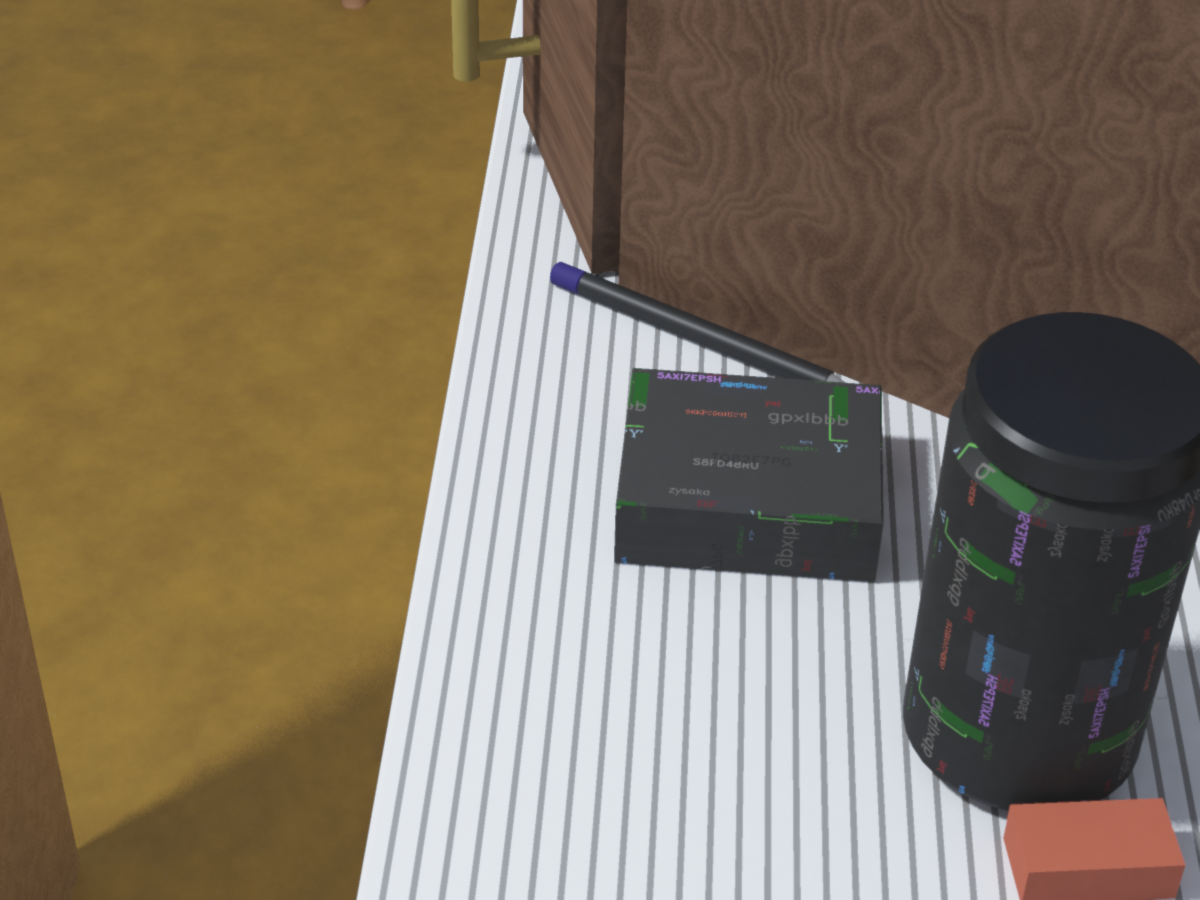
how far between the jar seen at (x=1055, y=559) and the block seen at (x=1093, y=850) 9.9 centimetres
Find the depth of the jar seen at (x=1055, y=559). 59.1 centimetres
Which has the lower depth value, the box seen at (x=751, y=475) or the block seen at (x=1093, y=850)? The block
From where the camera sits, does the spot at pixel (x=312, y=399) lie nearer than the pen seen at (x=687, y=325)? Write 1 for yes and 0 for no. 0
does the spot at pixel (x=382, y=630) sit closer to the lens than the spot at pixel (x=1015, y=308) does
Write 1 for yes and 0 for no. 0
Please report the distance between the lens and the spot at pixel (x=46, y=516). 183.8 centimetres
